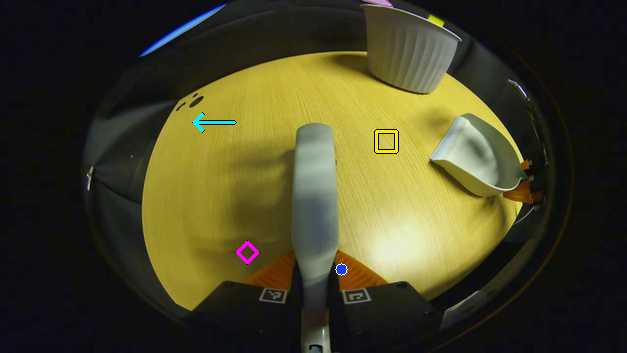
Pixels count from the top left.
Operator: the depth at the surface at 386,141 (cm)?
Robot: 21.0 centimetres
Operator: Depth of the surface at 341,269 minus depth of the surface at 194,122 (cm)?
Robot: -17.4 centimetres
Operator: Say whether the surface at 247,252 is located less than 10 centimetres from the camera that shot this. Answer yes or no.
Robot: No
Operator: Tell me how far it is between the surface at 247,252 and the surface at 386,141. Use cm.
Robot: 26.2 centimetres
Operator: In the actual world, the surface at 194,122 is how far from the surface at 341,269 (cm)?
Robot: 42.6 centimetres
